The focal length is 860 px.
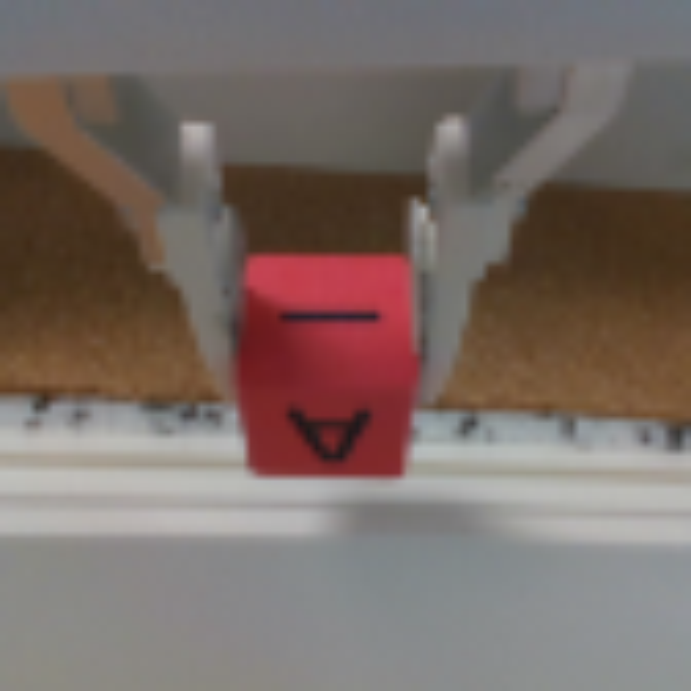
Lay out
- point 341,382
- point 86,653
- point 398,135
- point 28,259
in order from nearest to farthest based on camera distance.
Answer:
point 341,382 → point 86,653 → point 28,259 → point 398,135

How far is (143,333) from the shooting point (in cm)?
28.1

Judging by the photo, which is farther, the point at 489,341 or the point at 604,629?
the point at 489,341

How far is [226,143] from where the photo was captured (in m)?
0.491

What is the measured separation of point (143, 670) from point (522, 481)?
0.363 feet

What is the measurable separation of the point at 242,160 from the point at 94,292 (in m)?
0.211

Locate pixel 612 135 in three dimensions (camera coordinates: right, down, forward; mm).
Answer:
(149, -122, 503)

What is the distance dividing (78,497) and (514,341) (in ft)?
0.504

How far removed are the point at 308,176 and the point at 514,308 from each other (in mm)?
200

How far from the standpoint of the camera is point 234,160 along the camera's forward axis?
497 millimetres

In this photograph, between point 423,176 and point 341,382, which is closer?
point 341,382

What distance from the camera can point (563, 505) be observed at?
0.234m

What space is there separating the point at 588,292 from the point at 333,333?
0.208m

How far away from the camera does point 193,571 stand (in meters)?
0.217

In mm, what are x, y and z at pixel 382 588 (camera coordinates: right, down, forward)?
(7, 62, 223)

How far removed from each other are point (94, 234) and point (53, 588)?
0.617 feet

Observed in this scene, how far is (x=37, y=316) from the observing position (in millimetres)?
286

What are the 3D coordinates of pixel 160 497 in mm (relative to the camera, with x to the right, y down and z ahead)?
(-50, 39, 224)

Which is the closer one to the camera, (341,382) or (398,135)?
(341,382)

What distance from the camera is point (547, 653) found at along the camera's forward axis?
234 mm

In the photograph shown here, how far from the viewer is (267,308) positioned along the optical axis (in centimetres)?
17.4

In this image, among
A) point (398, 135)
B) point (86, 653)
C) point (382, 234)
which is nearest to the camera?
point (86, 653)

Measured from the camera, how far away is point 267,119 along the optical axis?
48.7 cm
